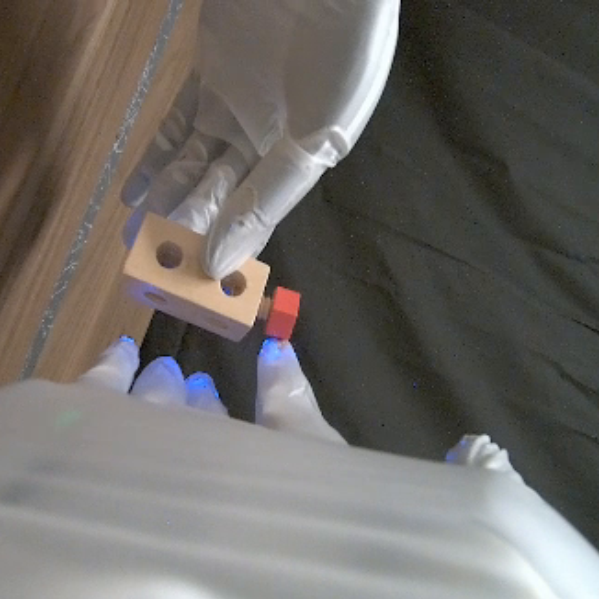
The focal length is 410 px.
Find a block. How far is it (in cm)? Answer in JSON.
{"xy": [199, 276], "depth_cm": 16.9}
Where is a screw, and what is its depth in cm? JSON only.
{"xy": [282, 313], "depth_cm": 16.1}
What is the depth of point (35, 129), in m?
0.255
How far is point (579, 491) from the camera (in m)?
0.613
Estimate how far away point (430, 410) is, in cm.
61.4
